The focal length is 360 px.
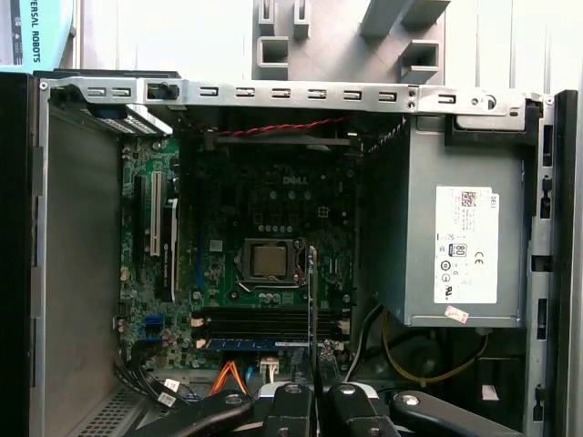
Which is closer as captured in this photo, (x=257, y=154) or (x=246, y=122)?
(x=246, y=122)

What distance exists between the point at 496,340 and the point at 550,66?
311 mm

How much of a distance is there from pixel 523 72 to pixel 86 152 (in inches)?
17.90

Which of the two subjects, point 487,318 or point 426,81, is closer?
point 487,318

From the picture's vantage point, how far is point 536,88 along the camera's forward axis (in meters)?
0.393

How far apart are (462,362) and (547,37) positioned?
1.183ft

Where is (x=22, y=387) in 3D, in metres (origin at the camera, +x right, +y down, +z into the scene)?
(-0.167, 0.102, 0.222)

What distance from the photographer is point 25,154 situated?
0.218 m

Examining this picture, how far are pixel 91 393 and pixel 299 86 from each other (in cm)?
32.4

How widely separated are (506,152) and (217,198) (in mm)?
260

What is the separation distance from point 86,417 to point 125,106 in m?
0.274

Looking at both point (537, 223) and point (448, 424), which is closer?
point (448, 424)

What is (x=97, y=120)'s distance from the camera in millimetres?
312

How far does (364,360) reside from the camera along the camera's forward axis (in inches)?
15.27

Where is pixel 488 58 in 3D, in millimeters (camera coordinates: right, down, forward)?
(218, -181, 392)

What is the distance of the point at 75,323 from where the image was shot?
0.989ft

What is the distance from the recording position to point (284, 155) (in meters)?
0.298

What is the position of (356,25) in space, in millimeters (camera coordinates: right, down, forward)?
(71, -214, 386)

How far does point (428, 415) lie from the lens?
10.0cm

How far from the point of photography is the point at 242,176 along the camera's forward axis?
377mm

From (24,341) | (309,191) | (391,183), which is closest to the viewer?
(24,341)

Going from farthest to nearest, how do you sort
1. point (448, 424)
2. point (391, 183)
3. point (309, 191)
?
1. point (309, 191)
2. point (391, 183)
3. point (448, 424)

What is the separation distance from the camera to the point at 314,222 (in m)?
0.378
